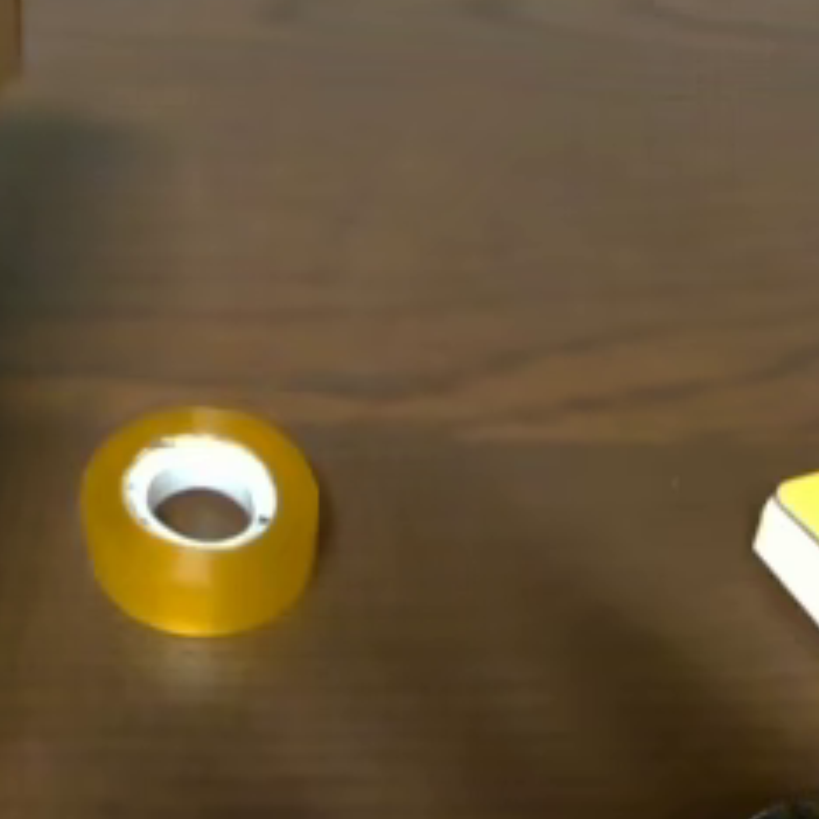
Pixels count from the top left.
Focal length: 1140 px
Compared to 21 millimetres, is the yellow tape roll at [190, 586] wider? yes
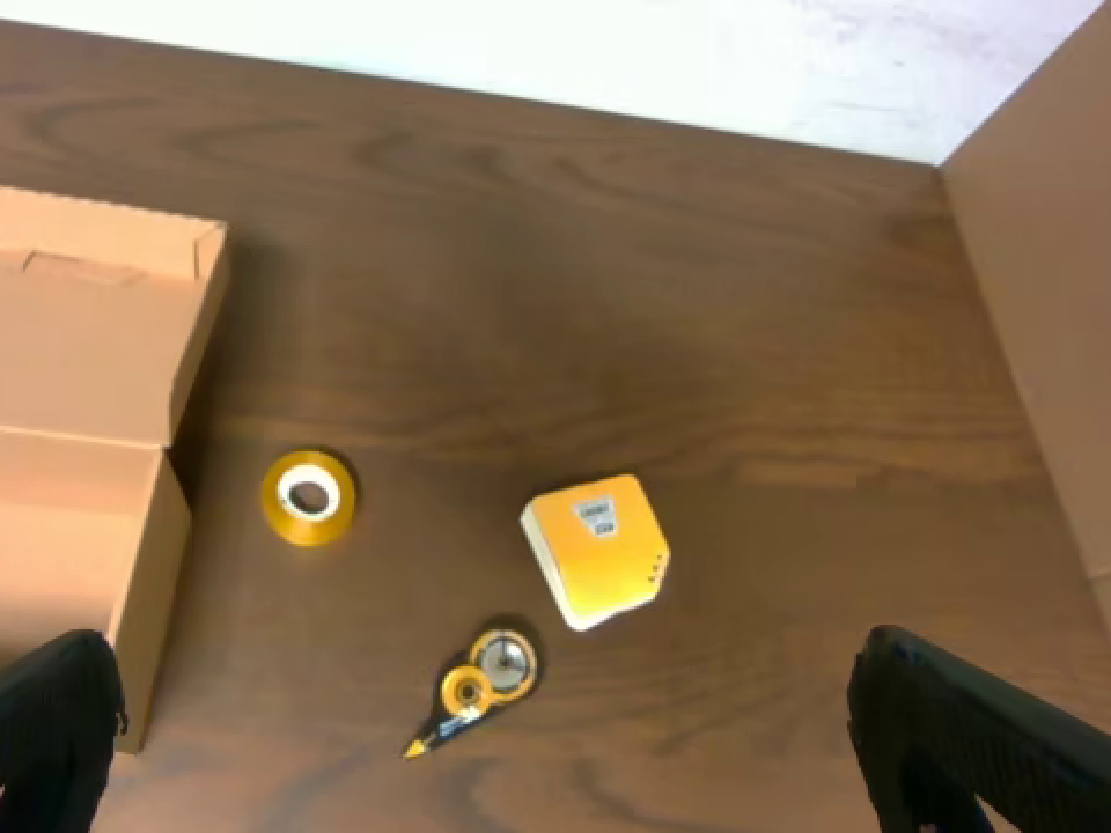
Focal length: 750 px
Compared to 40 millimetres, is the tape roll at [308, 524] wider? yes
